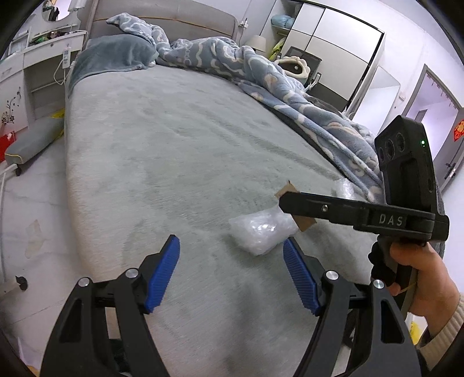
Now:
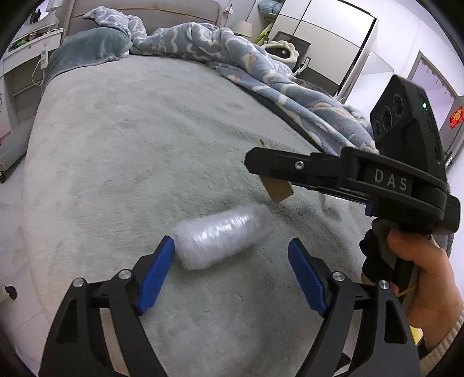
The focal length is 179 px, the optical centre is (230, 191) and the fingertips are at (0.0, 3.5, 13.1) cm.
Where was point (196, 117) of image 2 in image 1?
[236, 131]
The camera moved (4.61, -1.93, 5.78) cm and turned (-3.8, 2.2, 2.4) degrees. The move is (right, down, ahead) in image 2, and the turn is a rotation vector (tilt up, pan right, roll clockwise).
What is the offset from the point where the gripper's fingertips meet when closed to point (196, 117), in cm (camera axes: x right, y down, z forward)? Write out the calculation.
In image 1: (236, 131)
Lens distortion: too large to triangulate
Estimated depth ≈ 25.4 cm
Right of the camera ≈ -5.2 cm
Down from the camera ≈ -11.5 cm
Offset = (right, down, depth) − fingertips = (-5.2, -11.5, 25.4) − (0.0, 3.5, 13.1) = (-5.2, -15.0, 12.3) cm
Is that point where the fingertips would close? no
